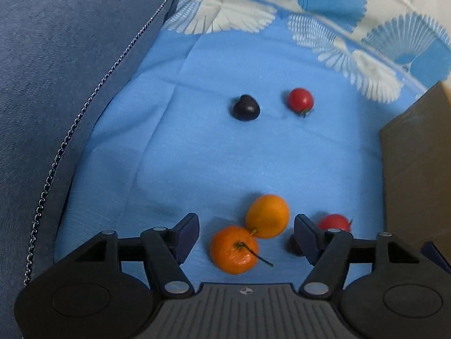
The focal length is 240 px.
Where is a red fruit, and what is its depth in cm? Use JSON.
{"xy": [301, 101], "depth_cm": 27.3}
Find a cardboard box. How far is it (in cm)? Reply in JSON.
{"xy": [446, 177], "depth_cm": 19.1}
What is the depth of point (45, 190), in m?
0.13
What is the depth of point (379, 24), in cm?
35.3
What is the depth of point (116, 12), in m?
0.16
